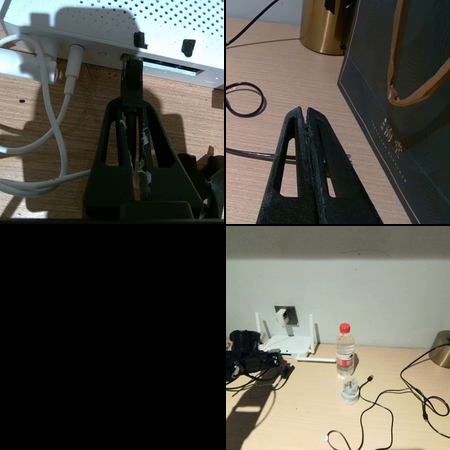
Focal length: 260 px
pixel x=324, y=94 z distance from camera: 0.41 m.
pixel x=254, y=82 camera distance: 0.40 m.
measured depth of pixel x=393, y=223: 0.27 m.
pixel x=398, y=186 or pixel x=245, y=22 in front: Pixel x=398, y=186.
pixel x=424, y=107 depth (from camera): 0.25 m.
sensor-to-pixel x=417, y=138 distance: 0.26 m.
